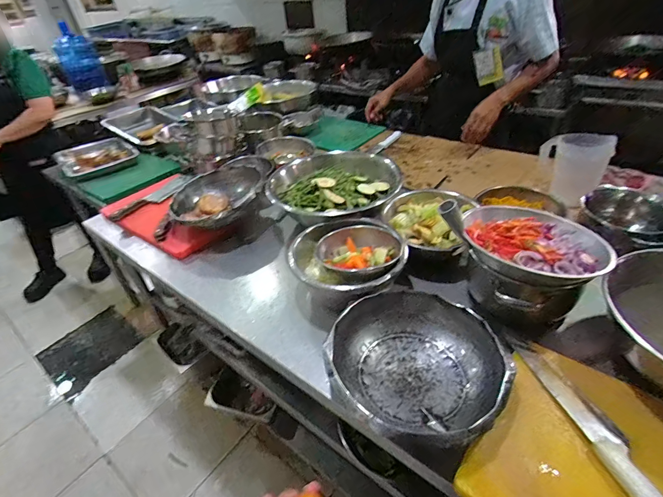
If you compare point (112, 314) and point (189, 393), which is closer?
point (189, 393)

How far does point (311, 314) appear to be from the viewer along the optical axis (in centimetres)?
78.3

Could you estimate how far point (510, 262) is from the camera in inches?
24.51

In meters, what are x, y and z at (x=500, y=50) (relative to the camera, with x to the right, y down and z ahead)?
(0.564, -0.662, 1.200)

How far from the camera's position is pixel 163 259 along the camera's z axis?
100.0 cm

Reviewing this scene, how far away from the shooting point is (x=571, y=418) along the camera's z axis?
0.546m

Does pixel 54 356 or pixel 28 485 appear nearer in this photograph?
pixel 28 485

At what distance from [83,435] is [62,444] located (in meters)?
0.079

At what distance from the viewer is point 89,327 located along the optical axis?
208.3 centimetres

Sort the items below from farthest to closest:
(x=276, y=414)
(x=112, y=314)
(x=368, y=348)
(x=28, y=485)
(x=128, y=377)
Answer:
(x=112, y=314)
(x=128, y=377)
(x=28, y=485)
(x=276, y=414)
(x=368, y=348)

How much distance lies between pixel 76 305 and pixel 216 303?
1896 mm

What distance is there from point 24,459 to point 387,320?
5.615ft

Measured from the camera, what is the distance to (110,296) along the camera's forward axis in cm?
221.8

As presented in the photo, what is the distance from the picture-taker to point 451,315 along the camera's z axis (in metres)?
0.688

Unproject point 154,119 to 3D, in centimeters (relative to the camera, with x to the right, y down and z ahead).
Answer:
(-88.7, -64.9, 180.2)

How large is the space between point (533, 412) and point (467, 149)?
104.3 cm

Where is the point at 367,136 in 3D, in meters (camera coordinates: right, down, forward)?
(0.154, -0.479, 1.536)

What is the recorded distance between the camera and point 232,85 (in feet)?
6.641

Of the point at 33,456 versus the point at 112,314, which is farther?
the point at 112,314

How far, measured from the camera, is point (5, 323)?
6.975ft

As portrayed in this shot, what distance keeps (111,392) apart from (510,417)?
69.63 inches

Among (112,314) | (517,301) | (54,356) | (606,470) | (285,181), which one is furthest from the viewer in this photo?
(112,314)

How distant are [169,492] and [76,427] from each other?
55.0 centimetres
